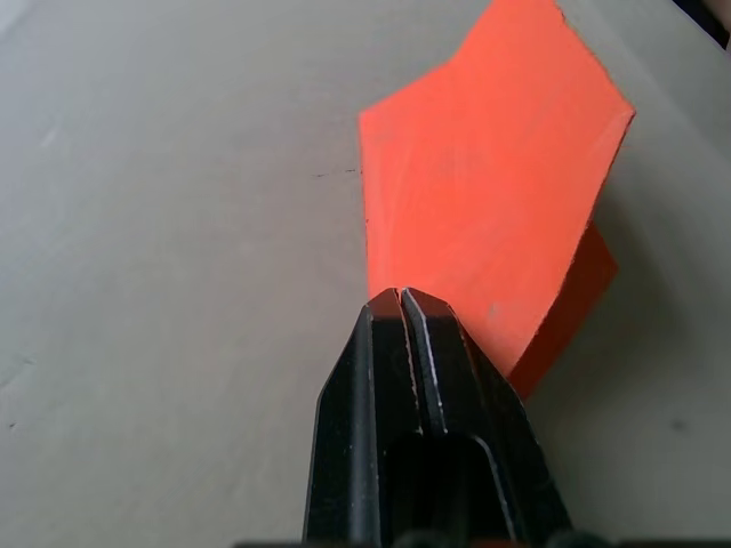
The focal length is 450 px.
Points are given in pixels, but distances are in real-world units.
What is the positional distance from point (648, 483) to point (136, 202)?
5.81 inches

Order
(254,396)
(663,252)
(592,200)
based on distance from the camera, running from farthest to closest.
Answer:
(663,252)
(254,396)
(592,200)

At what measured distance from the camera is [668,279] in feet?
0.39

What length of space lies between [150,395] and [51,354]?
0.03 metres

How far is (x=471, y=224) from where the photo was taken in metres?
0.10

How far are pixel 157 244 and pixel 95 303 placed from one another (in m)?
0.02

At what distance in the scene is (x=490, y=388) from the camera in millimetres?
67

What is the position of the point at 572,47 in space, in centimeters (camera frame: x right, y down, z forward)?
(4.2, -4.6, 9.0)

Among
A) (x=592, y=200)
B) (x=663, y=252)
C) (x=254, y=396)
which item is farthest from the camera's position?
(x=663, y=252)

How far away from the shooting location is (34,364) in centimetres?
10.2

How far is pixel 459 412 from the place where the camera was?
0.199ft

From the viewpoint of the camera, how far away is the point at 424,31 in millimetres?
203

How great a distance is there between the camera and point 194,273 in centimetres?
11.9

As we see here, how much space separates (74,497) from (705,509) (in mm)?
122

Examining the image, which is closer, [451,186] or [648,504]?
[648,504]

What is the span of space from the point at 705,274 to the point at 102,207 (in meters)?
0.17

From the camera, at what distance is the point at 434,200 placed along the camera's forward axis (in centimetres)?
11.6

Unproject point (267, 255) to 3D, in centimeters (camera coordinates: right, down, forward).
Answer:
(-2.7, -0.5, 12.3)

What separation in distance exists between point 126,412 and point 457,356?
73mm

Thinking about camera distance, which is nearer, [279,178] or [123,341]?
[123,341]

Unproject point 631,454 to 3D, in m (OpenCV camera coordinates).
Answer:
(0.055, 0.037, 0.092)

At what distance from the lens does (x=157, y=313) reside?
0.11 m

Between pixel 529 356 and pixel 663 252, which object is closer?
pixel 529 356
